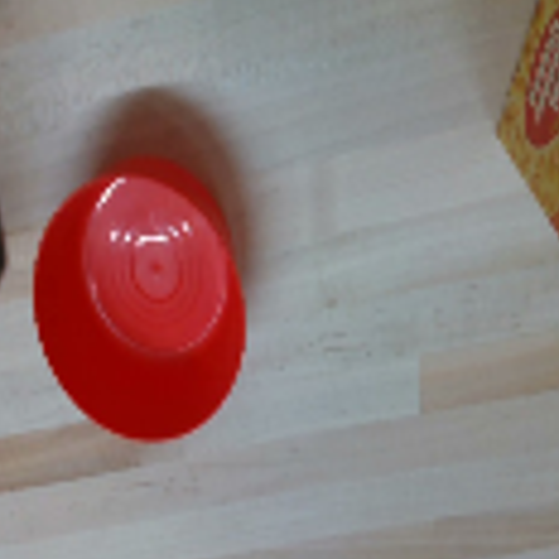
Could you check if the red bowl at (146, 306) is closer to the camera than 24 cm?

No.

Quick one: depth of the spot at pixel (407, 426)?

Roughly 38.5 cm.

How distant is the spot at pixel (224, 527) from the red bowl at (146, 306)?

roughly 14.3 cm

Determine whether the spot at pixel (330, 330) is located at a distance greater than 50 cm from the camera.

No.

